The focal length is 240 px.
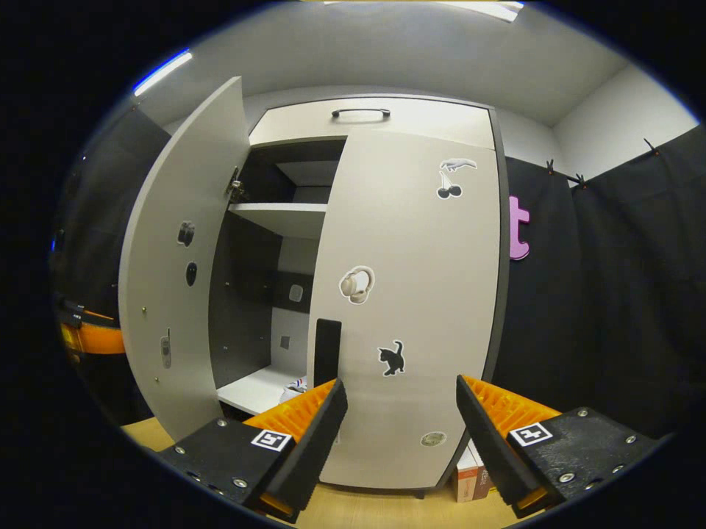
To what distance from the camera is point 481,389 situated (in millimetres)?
104

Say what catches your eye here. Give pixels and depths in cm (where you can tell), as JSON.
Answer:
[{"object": "pale shoe cabinet", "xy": [365, 117], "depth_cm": 35.8}, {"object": "wooden floor", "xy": [380, 510]}, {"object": "white shoe", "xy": [296, 384]}, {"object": "small cardboard box", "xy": [468, 477]}]

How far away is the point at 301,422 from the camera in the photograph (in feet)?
0.297

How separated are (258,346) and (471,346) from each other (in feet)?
1.848

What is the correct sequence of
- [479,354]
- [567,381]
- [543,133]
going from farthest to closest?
[543,133]
[567,381]
[479,354]

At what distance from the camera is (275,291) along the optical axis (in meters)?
0.677

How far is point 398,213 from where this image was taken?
30.0 cm

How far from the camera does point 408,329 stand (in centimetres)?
27.6

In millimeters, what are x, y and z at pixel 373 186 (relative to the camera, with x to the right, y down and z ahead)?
(25, -124, 313)

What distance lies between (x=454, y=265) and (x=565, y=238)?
728mm

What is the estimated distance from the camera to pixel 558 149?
38.40 inches

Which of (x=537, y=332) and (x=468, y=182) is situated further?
(x=537, y=332)

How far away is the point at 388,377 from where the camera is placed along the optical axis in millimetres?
270

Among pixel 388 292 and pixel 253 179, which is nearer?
pixel 388 292

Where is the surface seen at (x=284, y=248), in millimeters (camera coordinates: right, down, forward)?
(-208, -54, 688)

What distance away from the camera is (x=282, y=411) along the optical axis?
0.096 metres

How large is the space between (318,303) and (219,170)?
0.357 m

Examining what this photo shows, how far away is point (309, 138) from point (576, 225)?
3.232 ft
